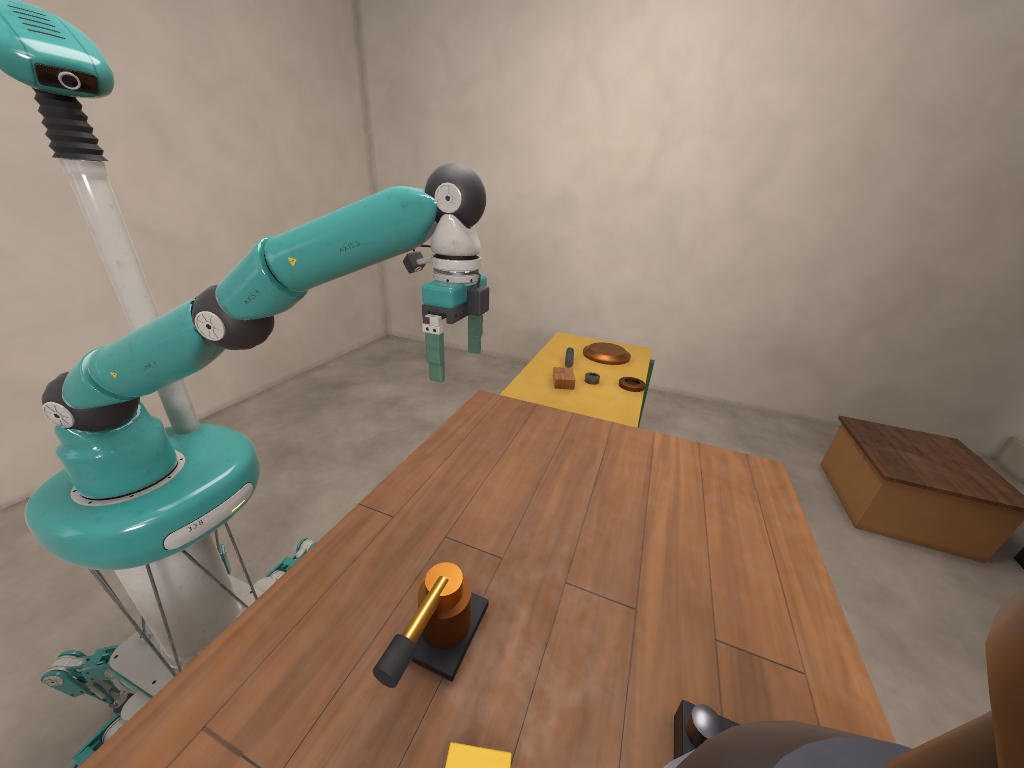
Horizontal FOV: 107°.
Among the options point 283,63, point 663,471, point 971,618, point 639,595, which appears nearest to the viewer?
point 639,595

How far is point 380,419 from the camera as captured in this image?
2.543 metres

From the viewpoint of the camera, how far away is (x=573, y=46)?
8.065ft

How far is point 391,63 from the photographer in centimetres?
290.7

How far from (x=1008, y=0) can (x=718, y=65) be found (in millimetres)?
1208

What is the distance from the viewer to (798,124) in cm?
222.0

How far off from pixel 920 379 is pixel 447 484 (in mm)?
3262

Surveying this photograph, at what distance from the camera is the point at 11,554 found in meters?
1.525

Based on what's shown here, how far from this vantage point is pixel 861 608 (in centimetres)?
151.6

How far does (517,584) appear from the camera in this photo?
25.86 inches

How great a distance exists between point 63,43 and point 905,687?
8.599 ft

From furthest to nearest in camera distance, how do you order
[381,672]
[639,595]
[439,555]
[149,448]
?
[149,448] > [439,555] > [639,595] > [381,672]

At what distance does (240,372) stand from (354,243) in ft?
8.841

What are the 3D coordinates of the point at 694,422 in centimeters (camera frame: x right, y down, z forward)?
(130.8, 27.6, 273.0)

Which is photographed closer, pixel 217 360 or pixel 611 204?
pixel 217 360

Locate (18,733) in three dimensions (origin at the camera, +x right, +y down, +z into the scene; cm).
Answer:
(-135.9, 96.2, 104.8)

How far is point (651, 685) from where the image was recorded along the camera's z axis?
53.1 centimetres

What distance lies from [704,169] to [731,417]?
1.718 metres

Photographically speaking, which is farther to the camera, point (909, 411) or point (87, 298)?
point (909, 411)

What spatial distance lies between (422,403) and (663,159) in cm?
233.3

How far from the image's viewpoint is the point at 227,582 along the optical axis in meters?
1.001

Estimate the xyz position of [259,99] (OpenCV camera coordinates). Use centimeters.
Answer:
(-156.4, -176.2, 235.8)

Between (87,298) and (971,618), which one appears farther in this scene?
(87,298)
